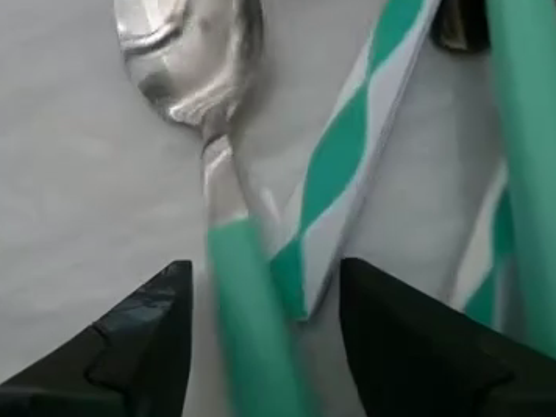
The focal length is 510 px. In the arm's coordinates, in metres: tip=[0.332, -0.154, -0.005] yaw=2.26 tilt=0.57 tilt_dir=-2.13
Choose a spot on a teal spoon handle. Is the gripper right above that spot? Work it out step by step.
Teal spoon handle: at (247, 317)
Where the gripper would land: (258, 283)
Error right in the picture ≈ -0.002 m
Error up in the picture ≈ -0.007 m
Picture right, in the arm's axes = (cos(yaw), sin(yaw)) = (cos(2.26), sin(2.26)) = (-0.636, 0.772)
Picture up, in the arm's axes = (-sin(yaw), cos(yaw)) = (-0.772, -0.636)
Move = error right × picture right + error up × picture up = -0.002 × (-0.636, 0.772) + (-0.007) × (-0.772, -0.636) = (0.007, 0.003) m
Target = tip + move = (0.332, -0.154) + (0.007, 0.003) = (0.339, -0.151) m
Distance to move = √(0.007² + 0.003²) = 0.008 m
Lined up (within 0.02 m)? 0.008 < 0.02, so yes
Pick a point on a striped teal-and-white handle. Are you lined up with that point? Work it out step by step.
Striped teal-and-white handle: at (364, 114)
Where the gripper would land: (258, 283)
Error right in the picture ≈ 0.022 m
Error up in the picture ≈ 0.032 m
Picture right, in the arm's axes = (cos(yaw), sin(yaw)) = (cos(2.26), sin(2.26)) = (-0.636, 0.772)
Picture up, in the arm's axes = (-sin(yaw), cos(yaw)) = (-0.772, -0.636)
Move = error right × picture right + error up × picture up = 0.022 × (-0.636, 0.772) + 0.032 × (-0.772, -0.636) = (-0.039, -0.003) m
Target = tip + move = (0.332, -0.154) + (-0.039, -0.003) = (0.293, -0.157) m
Distance to move = √((-0.039)² + (-0.003)²) = 0.039 m
Lined up (within 0.02 m)? 0.039 ≥ 0.02, so no
